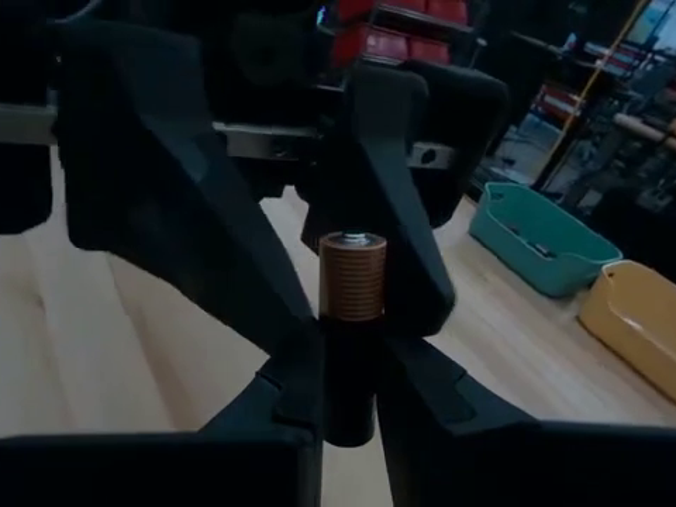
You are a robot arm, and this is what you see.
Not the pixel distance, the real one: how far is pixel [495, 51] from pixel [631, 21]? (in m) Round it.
approx. 0.9 meters

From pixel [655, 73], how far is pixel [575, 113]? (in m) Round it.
approx. 0.5 meters

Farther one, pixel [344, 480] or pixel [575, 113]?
pixel [575, 113]

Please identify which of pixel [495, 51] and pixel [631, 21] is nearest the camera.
pixel [631, 21]

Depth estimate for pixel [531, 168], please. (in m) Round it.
approx. 3.5 meters

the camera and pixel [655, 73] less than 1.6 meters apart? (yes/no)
no

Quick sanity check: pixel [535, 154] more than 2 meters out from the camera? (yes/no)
yes

